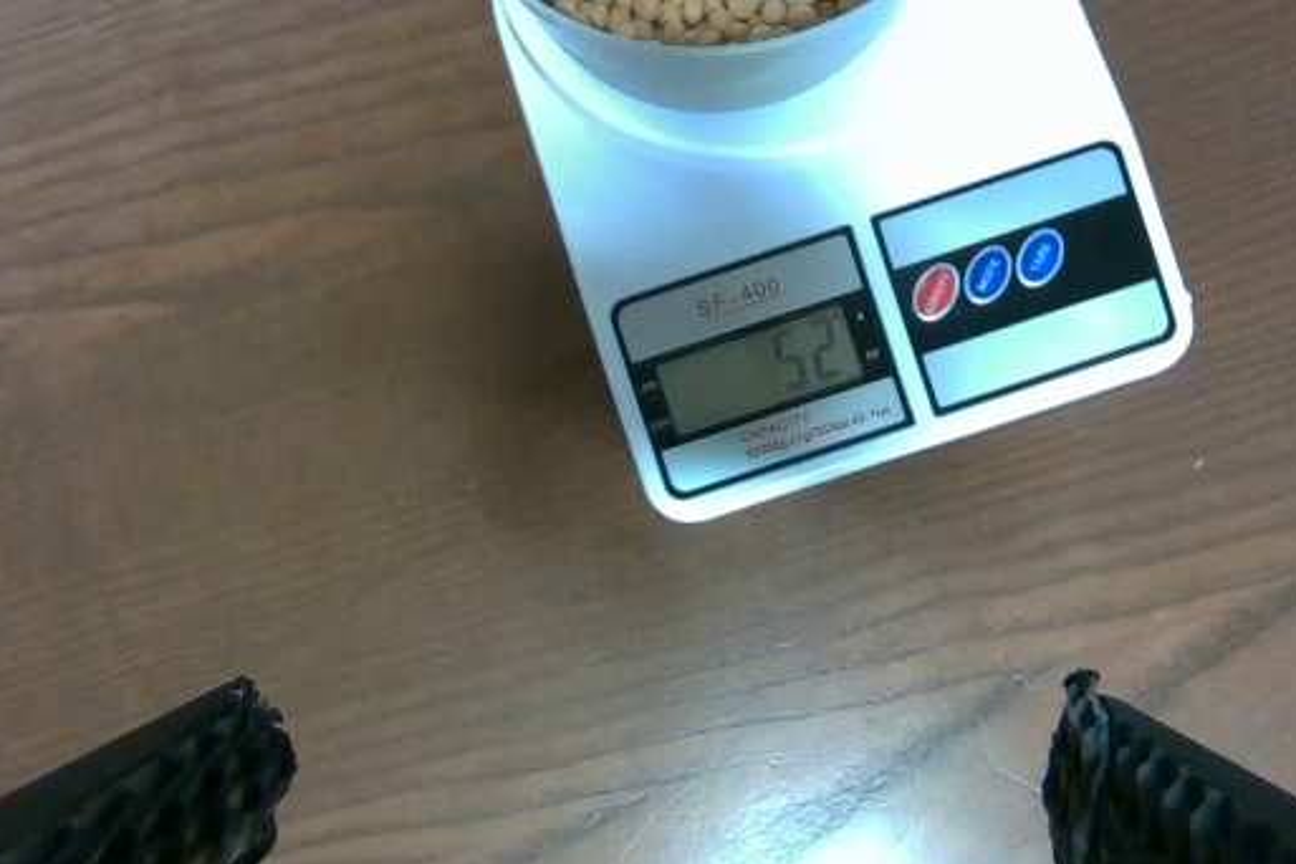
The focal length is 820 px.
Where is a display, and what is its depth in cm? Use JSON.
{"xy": [784, 362], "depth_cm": 21.7}
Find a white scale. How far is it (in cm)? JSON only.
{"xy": [875, 256], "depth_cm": 21.6}
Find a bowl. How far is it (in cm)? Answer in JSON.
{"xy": [728, 77], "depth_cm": 18.4}
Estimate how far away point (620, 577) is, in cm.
23.2
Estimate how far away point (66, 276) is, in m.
0.254
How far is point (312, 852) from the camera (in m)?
0.229
